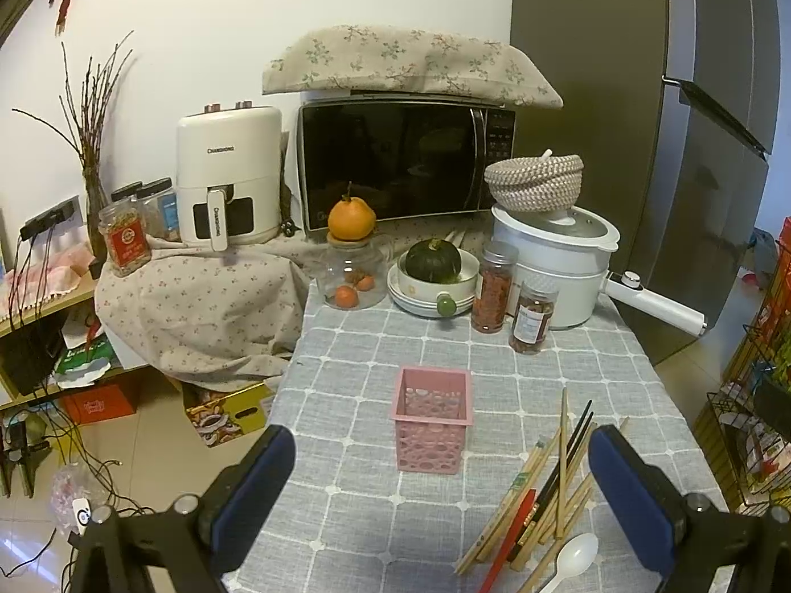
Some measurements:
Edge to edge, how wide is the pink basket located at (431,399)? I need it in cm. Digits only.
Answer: 7.4
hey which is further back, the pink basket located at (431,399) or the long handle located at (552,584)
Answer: pink basket
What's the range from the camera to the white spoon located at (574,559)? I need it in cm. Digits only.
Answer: 28.2
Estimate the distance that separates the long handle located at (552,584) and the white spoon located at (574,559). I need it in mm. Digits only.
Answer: 38
